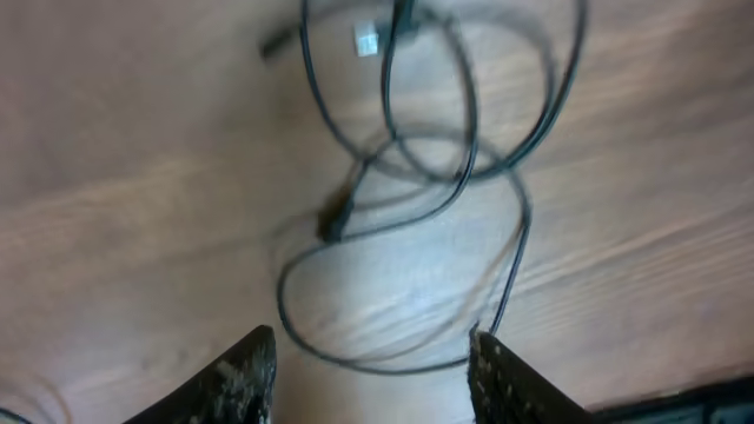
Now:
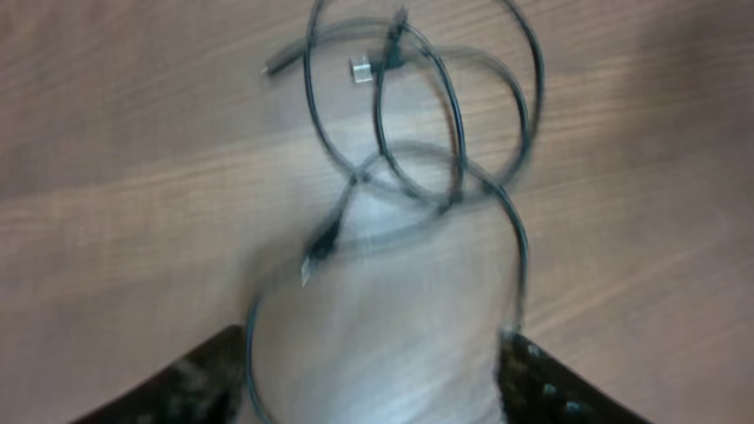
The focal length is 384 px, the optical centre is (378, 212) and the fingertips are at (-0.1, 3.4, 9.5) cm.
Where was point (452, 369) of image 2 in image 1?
[450, 313]
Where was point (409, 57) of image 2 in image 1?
[423, 25]
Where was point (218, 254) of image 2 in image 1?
[244, 230]
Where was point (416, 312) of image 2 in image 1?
[420, 271]
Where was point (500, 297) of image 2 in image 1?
[498, 258]
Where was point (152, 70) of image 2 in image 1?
[140, 55]
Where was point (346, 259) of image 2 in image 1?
[358, 231]
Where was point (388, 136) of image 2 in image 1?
[398, 121]
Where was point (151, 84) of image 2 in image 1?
[141, 70]
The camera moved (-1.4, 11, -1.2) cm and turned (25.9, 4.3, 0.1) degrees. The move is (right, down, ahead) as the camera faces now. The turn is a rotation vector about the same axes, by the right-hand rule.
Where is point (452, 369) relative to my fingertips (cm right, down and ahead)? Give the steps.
Same point in image 1: (450, 313)
Lens distortion: small
Corrected for the turn = (450, 313) rotated by (-25.9, -4.3, -0.1) degrees = (436, 538)
Shift in y = 538 - 369 = 169 px
Pixels from centre = 538 - 212 = 326 px
Depth = (focal length * move down - pixels from centre * move ahead) / shift = (384 * 11 - 326 * (-1.2)) / 169 = (4224 - (-391.2)) / 169 = 4615.2 / 169 = 27.3 cm
Right of the camera = (x - centre x) * depth / focal length = (452 - 378) * 27.3 / 384 = 5.3 cm
Down from the camera = (y - centre y) * depth / focal length = (369 - 212) * 27.3 / 384 = 11.2 cm
From the fingertips = (right, down, depth) - fingertips = (5.3, 11.2, 27.3) - (-0.1, 3.4, 9.5) = (5.4, 7.8, 17.8) cm
Between the fingers? no
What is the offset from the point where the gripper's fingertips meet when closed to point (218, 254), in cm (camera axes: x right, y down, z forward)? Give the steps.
Same point in image 1: (244, 230)
Lens distortion: small
Corrected for the turn = (244, 230) rotated by (-25.9, -4.3, -0.1) degrees = (189, 426)
Shift in y = 426 - 254 = 172 px
Pixels from centre = 426 - 212 = 214 px
Depth = (focal length * move down - pixels from centre * move ahead) / shift = (384 * 11 - 214 * (-1.2)) / 172 = (4224 - (-256.8)) / 172 = 4480.8 / 172 = 26.1 cm
Right of the camera = (x - centre x) * depth / focal length = (218 - 378) * 26.1 / 384 = -10.9 cm
Down from the camera = (y - centre y) * depth / focal length = (254 - 212) * 26.1 / 384 = 2.9 cm
From the fingertips = (right, down, depth) - fingertips = (-10.9, 2.9, 26.1) - (-0.1, 3.4, 9.5) = (-10.8, -0.5, 16.6) cm
Between the fingers? no
